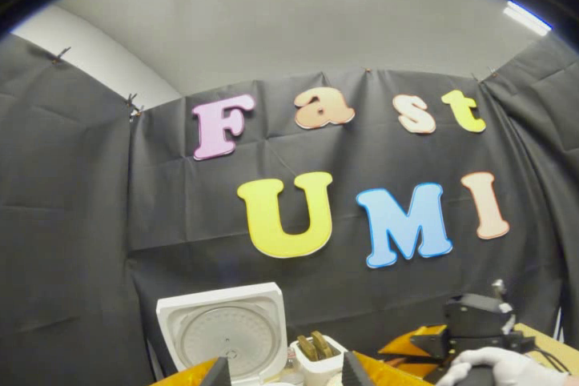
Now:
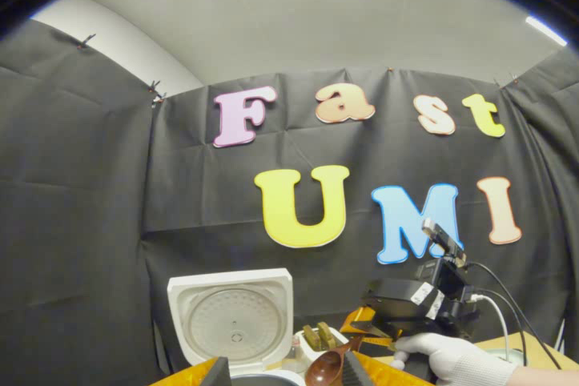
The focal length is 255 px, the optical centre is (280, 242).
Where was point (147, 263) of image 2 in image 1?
[135, 282]
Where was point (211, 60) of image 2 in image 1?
[188, 70]
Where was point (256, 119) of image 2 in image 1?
[235, 129]
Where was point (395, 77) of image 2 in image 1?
[373, 78]
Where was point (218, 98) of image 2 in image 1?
[196, 109]
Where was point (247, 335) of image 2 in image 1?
[242, 352]
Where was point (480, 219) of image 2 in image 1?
[466, 216]
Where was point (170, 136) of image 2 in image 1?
[149, 151]
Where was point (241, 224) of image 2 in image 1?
[227, 237]
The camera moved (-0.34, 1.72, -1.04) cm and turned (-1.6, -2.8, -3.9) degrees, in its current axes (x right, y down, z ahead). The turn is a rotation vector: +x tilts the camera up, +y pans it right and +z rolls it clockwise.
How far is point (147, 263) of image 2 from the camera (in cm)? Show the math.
Match in image 1: (135, 282)
Lens distortion: too large to triangulate
Depth: about 95.7 cm
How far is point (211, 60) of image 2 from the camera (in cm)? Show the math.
Match in image 1: (188, 70)
Lens distortion: too large to triangulate
Depth: about 182.8 cm
